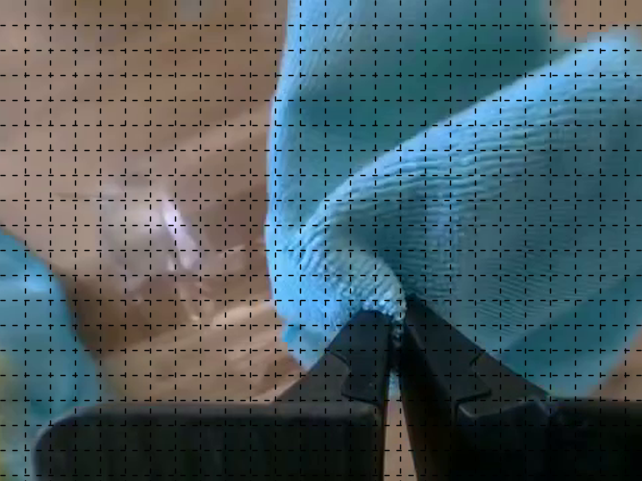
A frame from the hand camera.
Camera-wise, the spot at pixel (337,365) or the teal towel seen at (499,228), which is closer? The spot at pixel (337,365)
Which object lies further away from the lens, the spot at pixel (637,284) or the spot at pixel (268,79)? The spot at pixel (268,79)
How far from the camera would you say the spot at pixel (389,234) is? ~10 cm
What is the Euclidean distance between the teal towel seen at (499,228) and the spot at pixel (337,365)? ~6 cm
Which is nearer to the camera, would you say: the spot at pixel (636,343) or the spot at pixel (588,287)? The spot at pixel (588,287)
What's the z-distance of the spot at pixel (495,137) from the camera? ~9 cm
